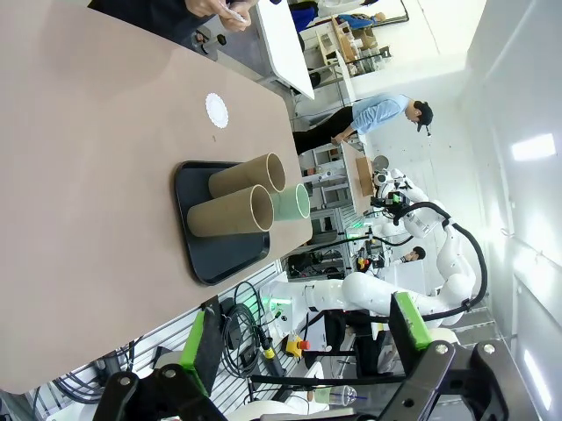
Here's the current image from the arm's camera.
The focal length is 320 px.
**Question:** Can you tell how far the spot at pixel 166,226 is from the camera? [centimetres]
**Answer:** In camera coordinates, the spot at pixel 166,226 has a depth of 56.3 centimetres.

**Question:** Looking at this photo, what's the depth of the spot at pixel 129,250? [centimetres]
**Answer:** From where the picture was taken, the spot at pixel 129,250 is about 47.4 centimetres away.

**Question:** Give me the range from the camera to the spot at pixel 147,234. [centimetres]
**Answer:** In this image, the depth of the spot at pixel 147,234 is roughly 51.6 centimetres.

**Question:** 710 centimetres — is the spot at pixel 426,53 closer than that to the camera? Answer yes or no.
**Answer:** Yes.

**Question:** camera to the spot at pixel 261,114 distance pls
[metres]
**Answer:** The spot at pixel 261,114 is at a depth of 1.029 metres.

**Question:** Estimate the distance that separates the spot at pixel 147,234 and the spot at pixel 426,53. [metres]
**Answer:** The real-world distance between the spot at pixel 147,234 and the spot at pixel 426,53 is approximately 5.121 metres.

